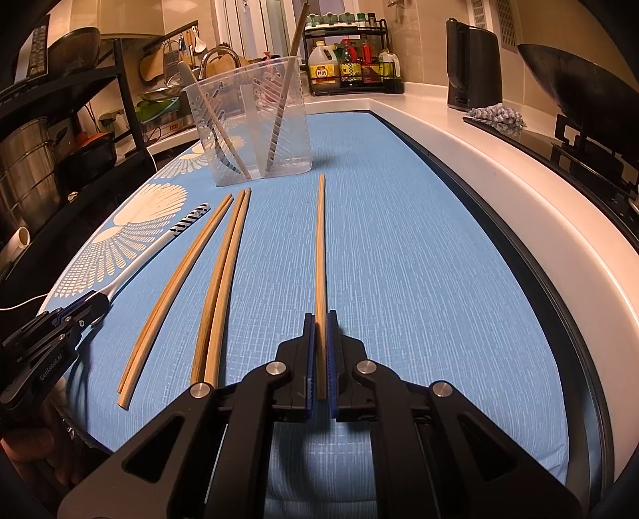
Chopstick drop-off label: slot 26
Quick one: depth of the point @ (x=399, y=238) in millimeters? 175
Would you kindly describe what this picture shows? A black gripper reaches over a blue-covered surface in a kitchen, with wooden chopsticks lying on it and a clear plastic basket holding more sticks behind them.
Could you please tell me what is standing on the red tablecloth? The cloth is blue; a clear plastic basket stands on it.
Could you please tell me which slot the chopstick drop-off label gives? The label gives slot 26.
How far into the scene is the single chopstick @ (x=320, y=255), counting from the camera in millimeters? 168
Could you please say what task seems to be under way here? Picking up chopsticks, perhaps to put in the basket.
